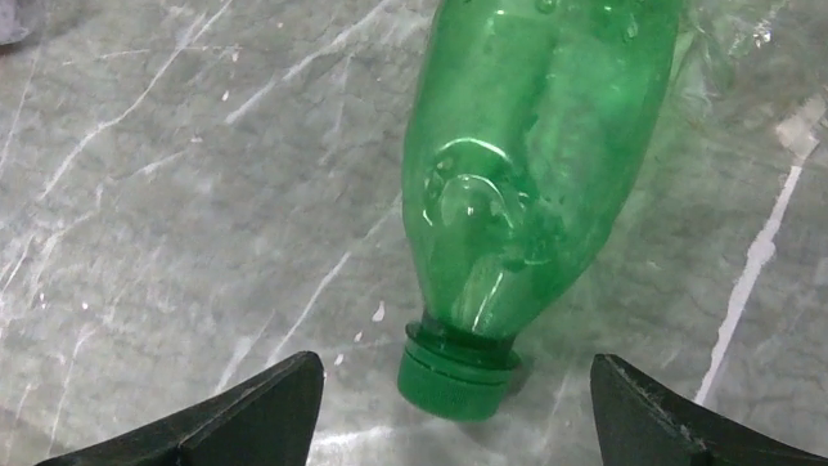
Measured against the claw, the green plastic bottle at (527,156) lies right.
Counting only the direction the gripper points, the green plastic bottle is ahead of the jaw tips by 2.0cm.
